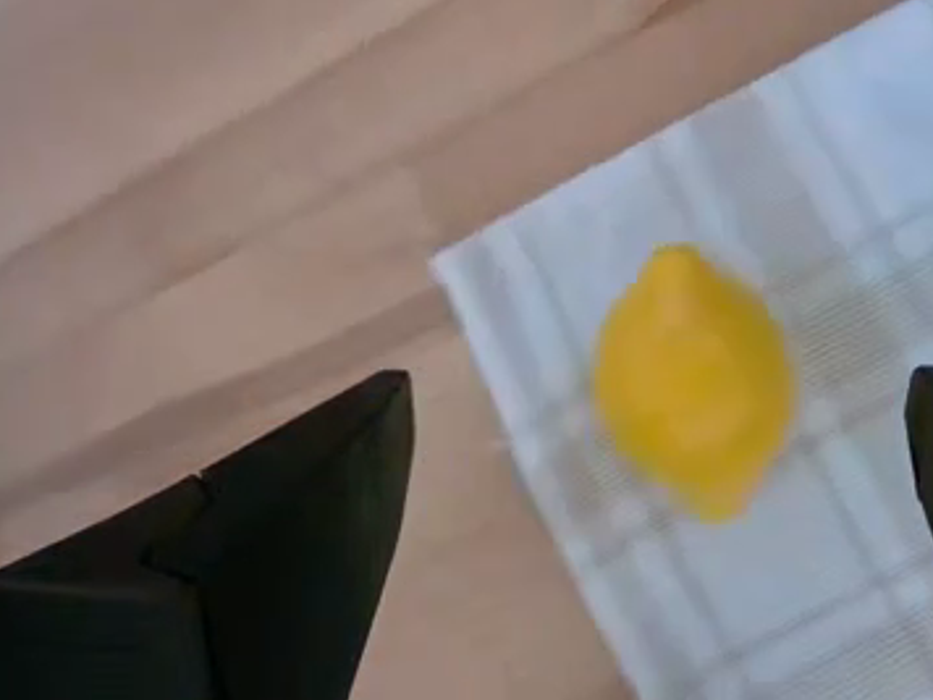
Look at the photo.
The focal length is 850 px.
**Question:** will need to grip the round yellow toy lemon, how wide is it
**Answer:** From the image, the width of the round yellow toy lemon is estimated at 0.045 m.

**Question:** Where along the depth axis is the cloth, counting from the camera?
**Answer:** The camera depth at the cloth is 0.208 m.

